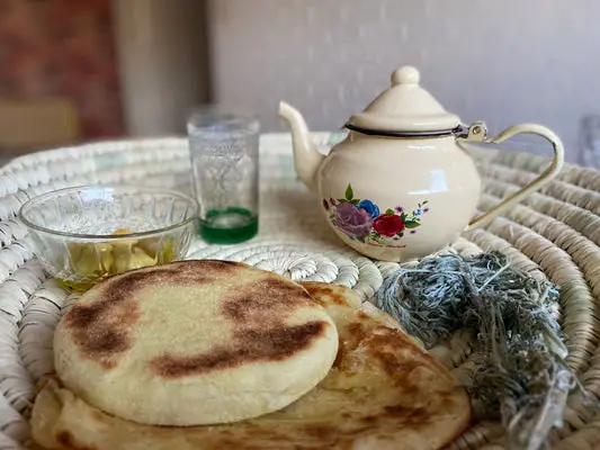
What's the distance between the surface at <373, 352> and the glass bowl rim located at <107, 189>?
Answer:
23.5 centimeters
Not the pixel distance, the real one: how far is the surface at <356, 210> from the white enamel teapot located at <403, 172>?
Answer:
3.8 centimeters
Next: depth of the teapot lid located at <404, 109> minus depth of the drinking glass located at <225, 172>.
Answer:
-8.3 centimeters
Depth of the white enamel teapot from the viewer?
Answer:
53.3 centimeters
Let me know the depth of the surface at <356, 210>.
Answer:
54.9 centimeters
